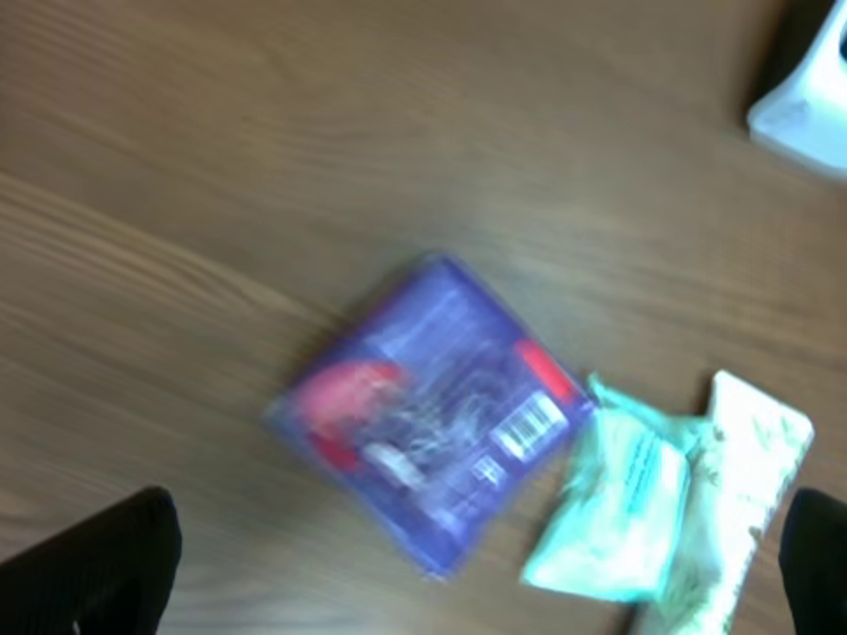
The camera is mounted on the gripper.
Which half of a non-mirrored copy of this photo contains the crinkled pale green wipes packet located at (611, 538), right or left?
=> right
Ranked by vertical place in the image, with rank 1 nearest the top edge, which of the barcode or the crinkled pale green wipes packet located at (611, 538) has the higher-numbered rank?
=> the crinkled pale green wipes packet
